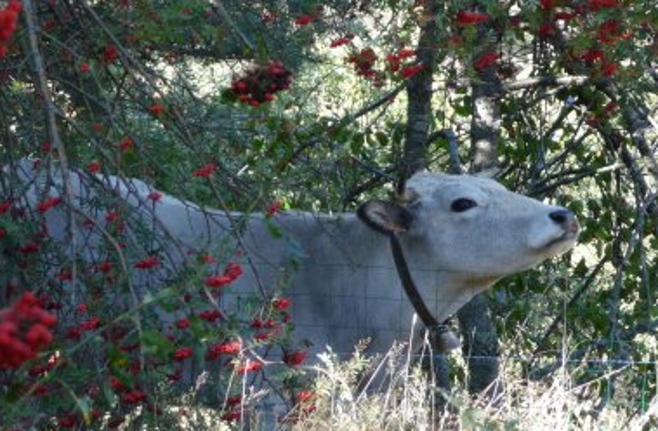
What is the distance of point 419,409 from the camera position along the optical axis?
13124 millimetres

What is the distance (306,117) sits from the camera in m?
19.7

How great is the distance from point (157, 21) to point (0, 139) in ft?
3.24

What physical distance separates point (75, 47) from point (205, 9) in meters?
2.08

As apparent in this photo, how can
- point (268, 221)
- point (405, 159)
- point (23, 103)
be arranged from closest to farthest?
point (268, 221)
point (23, 103)
point (405, 159)

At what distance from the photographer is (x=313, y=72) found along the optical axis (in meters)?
32.7

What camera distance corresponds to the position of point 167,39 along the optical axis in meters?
13.7

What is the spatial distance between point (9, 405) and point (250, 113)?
856 centimetres

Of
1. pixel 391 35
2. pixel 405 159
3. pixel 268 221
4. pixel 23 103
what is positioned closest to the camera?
pixel 268 221

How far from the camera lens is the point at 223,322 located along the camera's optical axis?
411 inches

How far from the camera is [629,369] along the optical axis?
674 inches

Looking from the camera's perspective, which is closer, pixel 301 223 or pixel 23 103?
pixel 23 103

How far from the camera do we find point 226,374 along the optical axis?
42.8 ft

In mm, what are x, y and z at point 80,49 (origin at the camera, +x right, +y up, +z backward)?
(-1006, 672, -11946)

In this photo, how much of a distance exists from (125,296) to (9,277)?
3.13 ft

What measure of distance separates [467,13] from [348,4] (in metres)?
3.04

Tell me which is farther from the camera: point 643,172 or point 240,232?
point 643,172

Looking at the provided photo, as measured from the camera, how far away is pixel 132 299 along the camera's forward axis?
9.42m

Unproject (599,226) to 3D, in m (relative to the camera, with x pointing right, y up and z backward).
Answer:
(1.83, -0.08, -19.84)

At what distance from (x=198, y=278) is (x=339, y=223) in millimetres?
6267

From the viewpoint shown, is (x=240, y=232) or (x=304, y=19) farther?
(x=304, y=19)

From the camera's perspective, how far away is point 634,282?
1980 centimetres

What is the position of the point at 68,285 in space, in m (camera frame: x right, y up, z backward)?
(-1.09, -0.29, -12.35)
